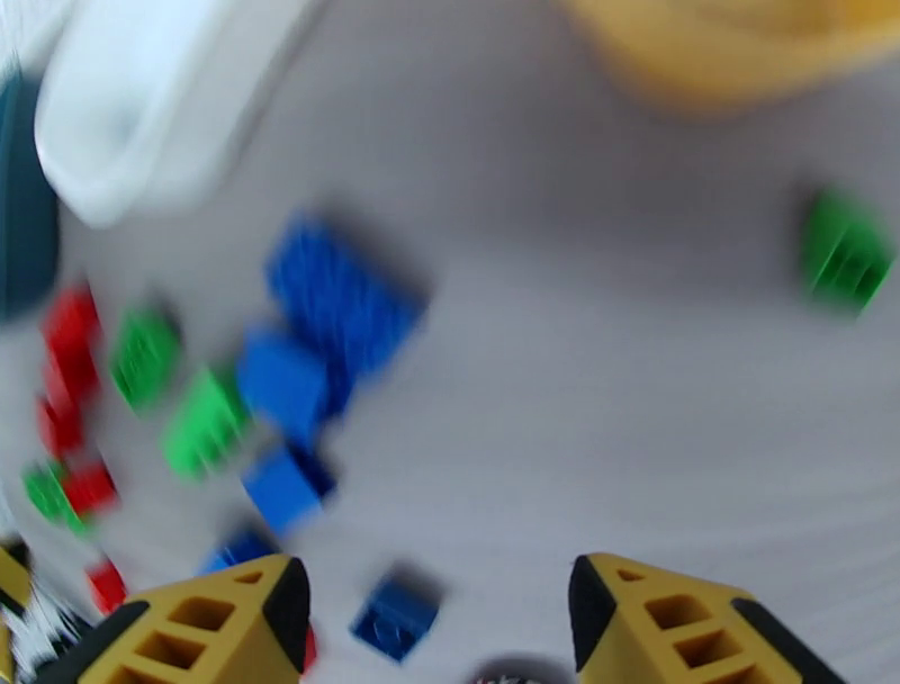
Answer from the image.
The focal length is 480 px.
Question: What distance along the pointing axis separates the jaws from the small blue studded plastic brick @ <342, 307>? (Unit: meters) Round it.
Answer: Something like 0.10m.

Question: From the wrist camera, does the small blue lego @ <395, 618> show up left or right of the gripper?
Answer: It's left for the small blue lego @ <395, 618>.

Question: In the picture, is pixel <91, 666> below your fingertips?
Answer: Yes.

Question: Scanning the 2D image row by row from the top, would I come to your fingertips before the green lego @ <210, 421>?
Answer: No.

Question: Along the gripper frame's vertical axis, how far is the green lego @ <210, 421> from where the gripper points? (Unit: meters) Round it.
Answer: The gripper should go 0.03m down.

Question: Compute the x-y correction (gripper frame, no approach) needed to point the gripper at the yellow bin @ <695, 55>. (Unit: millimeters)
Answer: Move the gripper 96mm to the right and 123mm up.

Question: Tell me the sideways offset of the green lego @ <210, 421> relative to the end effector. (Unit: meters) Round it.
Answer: Roughly 0.11m to the left.

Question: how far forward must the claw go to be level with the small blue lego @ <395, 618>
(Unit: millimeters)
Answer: Approx. 53mm.

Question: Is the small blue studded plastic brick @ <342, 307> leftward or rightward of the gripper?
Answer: The answer is left.

